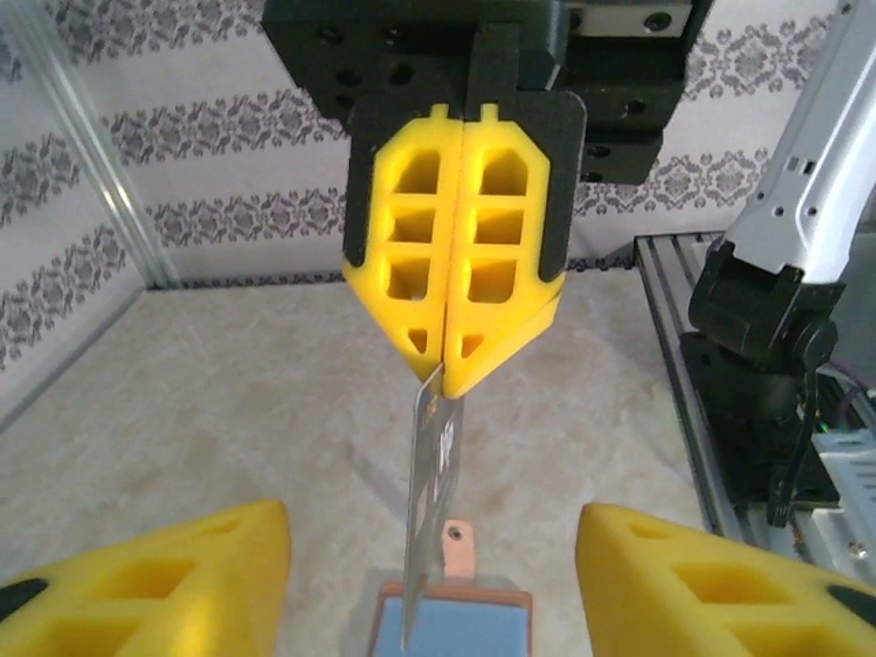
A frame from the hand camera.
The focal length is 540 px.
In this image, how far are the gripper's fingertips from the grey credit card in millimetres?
35
